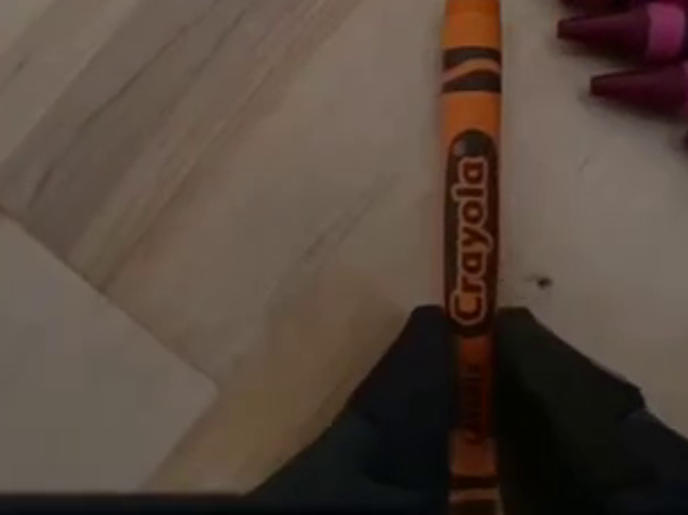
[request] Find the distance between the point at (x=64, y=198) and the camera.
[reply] 100 millimetres
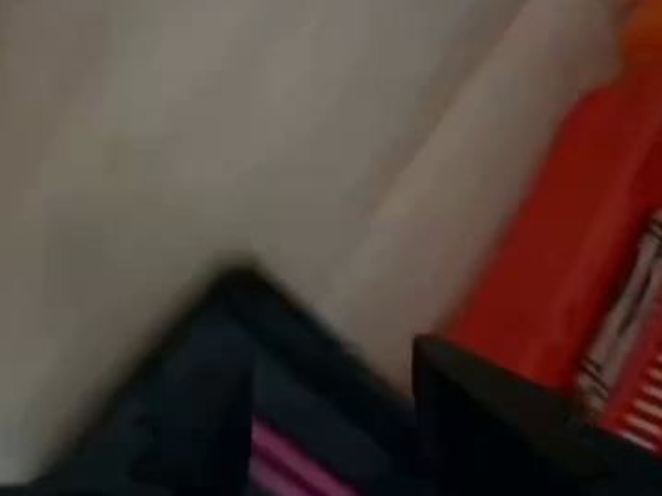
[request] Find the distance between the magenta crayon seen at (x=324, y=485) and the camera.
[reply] 206 millimetres
